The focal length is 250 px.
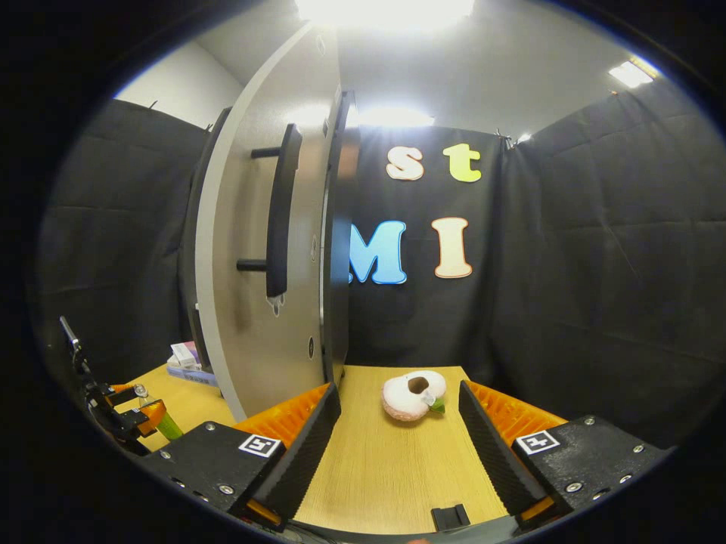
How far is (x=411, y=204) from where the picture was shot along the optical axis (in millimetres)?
1008

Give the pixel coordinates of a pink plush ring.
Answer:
(411, 394)

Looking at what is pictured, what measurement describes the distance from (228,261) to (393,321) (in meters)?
0.897

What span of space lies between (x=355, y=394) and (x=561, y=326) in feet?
2.359

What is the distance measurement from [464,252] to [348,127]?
2.444 ft

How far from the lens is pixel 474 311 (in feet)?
3.052

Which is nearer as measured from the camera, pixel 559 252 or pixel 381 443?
pixel 381 443

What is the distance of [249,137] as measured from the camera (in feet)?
0.448

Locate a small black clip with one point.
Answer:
(451, 517)

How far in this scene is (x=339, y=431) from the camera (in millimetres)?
480

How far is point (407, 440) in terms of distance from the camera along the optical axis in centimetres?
43.8

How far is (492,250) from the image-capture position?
94.0 centimetres

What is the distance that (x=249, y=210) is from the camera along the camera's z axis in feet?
0.541

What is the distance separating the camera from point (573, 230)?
57.0 cm

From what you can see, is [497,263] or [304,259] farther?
[497,263]

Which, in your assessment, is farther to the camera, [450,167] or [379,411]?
[450,167]

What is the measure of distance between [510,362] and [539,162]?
0.977 metres

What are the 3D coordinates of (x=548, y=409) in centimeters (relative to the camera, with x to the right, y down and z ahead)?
(60.9, 54.1, 50.2)

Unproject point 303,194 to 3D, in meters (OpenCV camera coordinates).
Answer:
(-0.085, -0.121, 0.314)
